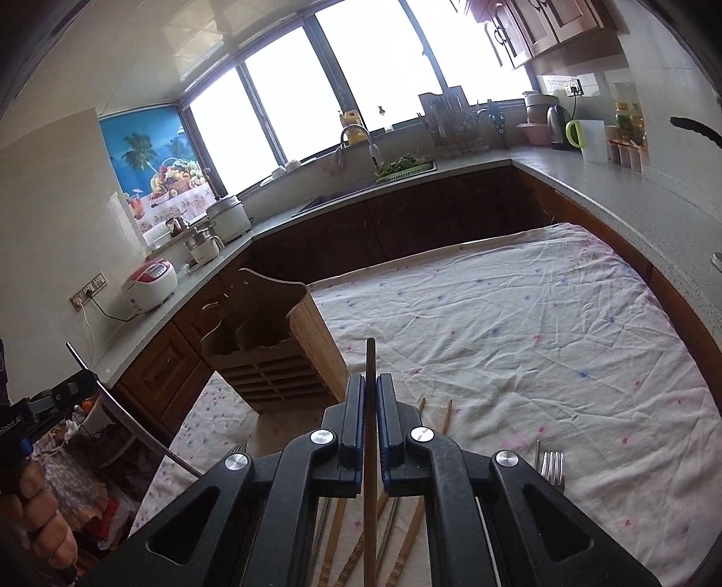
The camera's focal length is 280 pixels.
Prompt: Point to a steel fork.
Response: 553,465

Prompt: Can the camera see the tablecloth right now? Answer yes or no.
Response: Yes

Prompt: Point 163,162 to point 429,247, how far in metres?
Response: Roughly 2.07 metres

